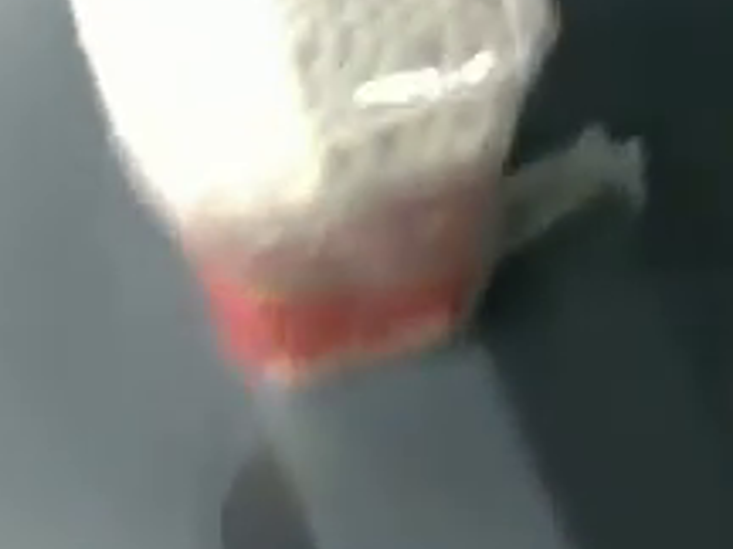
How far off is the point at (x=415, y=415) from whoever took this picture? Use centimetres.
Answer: 21.2 cm
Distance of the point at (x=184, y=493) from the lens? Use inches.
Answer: 8.1 in
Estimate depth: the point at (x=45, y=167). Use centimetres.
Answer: 23.8 cm
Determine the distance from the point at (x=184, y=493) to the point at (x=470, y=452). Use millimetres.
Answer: 54 mm
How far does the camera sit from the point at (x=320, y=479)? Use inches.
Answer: 8.1 in
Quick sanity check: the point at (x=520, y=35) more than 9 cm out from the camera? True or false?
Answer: true
